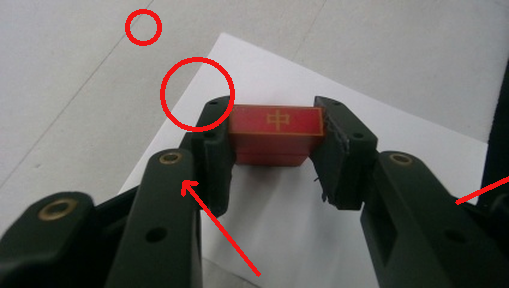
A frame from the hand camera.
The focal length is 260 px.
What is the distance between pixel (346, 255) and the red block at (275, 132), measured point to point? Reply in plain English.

Measured point to point, pixel (346, 255) and the red block at (275, 132) are 7.1 centimeters apart.

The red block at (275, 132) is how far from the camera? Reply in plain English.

The estimated depth of the red block at (275, 132) from the camera is 8.2 centimeters.

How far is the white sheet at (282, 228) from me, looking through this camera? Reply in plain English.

Looking through the camera, the white sheet at (282, 228) is about 11.7 centimeters away.

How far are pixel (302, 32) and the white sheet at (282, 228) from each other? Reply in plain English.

The distance from pixel (302, 32) to the white sheet at (282, 228) is 10.8 centimeters.

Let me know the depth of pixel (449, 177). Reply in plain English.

The photo places pixel (449, 177) at a depth of 12.6 centimeters.

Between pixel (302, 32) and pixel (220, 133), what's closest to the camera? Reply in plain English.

Between pixel (220, 133) and pixel (302, 32), the nearer to the camera turns out to be pixel (220, 133).

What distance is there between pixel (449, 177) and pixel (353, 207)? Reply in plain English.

Pixel (449, 177) and pixel (353, 207) are 7.5 centimeters apart.

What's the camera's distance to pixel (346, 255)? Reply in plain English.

The photo places pixel (346, 255) at a depth of 11.4 centimeters.

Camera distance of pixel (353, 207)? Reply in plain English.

Relative to the camera, pixel (353, 207) sits at a depth of 8.5 centimeters.

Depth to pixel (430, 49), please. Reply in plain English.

Pixel (430, 49) sits 14.8 centimeters from the camera.

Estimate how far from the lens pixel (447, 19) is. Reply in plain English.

By my estimate, pixel (447, 19) is 15.5 centimeters from the camera.

